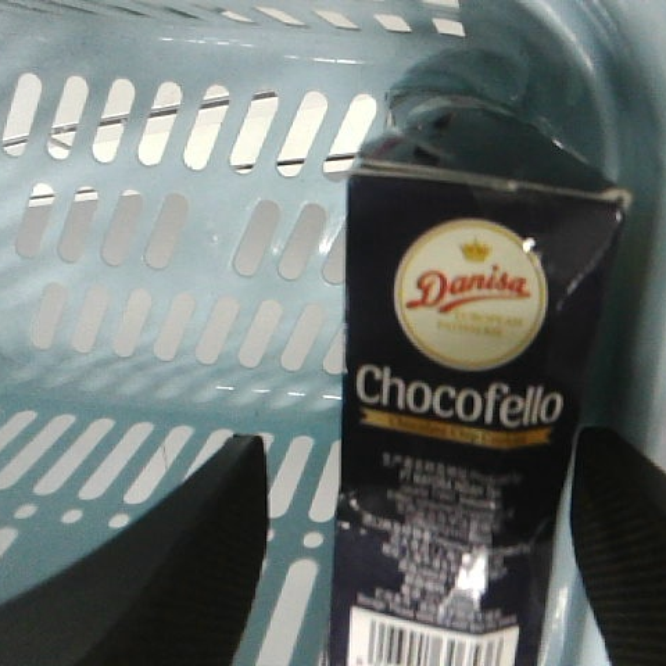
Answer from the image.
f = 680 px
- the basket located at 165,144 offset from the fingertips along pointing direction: 16 cm
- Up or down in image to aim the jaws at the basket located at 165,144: Up
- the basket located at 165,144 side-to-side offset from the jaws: Left by 9 cm
